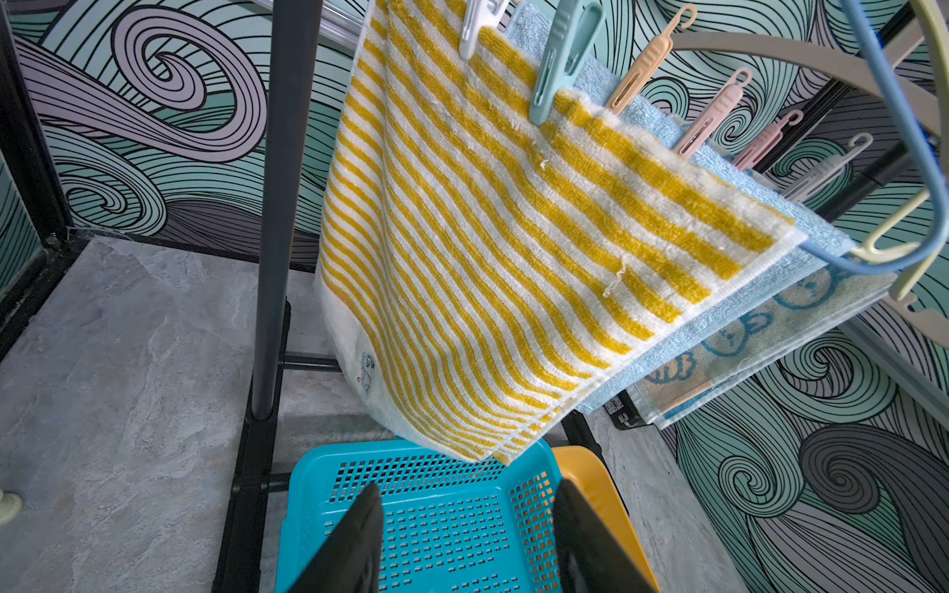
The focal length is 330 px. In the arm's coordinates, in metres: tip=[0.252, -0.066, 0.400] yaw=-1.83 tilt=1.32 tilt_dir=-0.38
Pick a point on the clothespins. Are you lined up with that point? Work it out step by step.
Clothespins: pixel (562, 55)
Going straight down, the gripper lands: below the picture
Offset right in the picture ≈ 0.013 m
Offset up in the picture ≈ 0.172 m
Picture right, in the arm's axes = (cos(yaw), sin(yaw)) = (cos(-1.83), sin(-1.83)) = (-0.256, -0.967)
Picture up, in the arm's axes = (-sin(yaw), cos(yaw)) = (0.967, -0.256)
Move = offset right · picture right + offset up · picture up = 0.013 · (-0.256, -0.967) + 0.172 · (0.967, -0.256) = (0.163, -0.057) m
Target = tip + move = (0.252, -0.066) + (0.163, -0.057) = (0.415, -0.123) m
Length of the move = √(0.163² + (-0.057)²) = 0.173 m
Lined up (within 0.02 m)? 0.173 ≥ 0.02, so no
